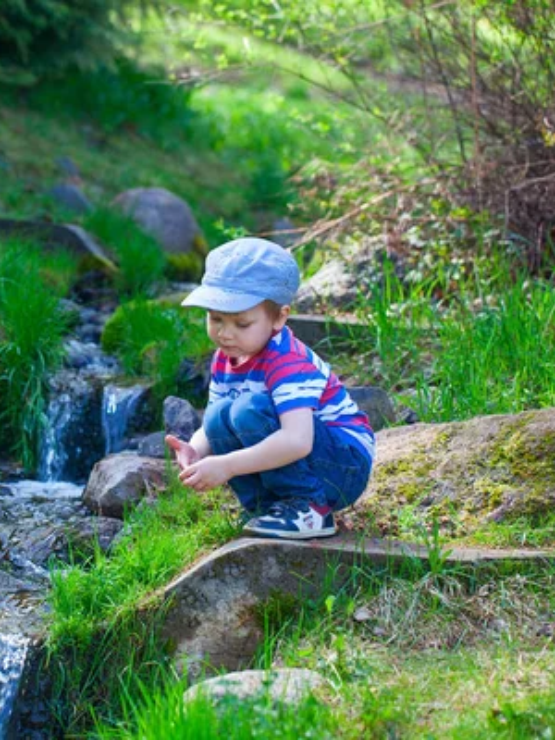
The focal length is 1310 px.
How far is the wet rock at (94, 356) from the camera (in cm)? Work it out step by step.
Endpoints: (63, 354), (118, 364)
Physical span ~ 35.4 cm
Span in pixels = sqrt((118 - 63)**2 + (364 - 354)**2) = 56 px
Depth = focal length * physical span / span in pixels = 1310 * 35.4 / 56 = 828.1 cm
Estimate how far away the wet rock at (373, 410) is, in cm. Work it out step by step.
Endpoints: (350, 386), (379, 430)
Physical span ~ 26.2 cm
Span in pixels = sqrt((379 - 350)**2 + (430 - 386)**2) = 53 px
Depth = focal length * physical span / span in pixels = 1310 * 26.2 / 53 = 647.6 cm
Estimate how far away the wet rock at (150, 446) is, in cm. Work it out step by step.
Endpoints: (126, 449), (168, 449)
Physical span ~ 22.1 cm
Span in pixels = 168 - 126 = 42 px
Depth = focal length * physical span / span in pixels = 1310 * 22.1 / 42 = 689.3 cm
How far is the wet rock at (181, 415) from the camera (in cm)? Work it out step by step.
Endpoints: (182, 398), (182, 440)
Physical span ~ 22.1 cm
Span in pixels = 440 - 398 = 42 px
Depth = focal length * physical span / span in pixels = 1310 * 22.1 / 42 = 689.3 cm
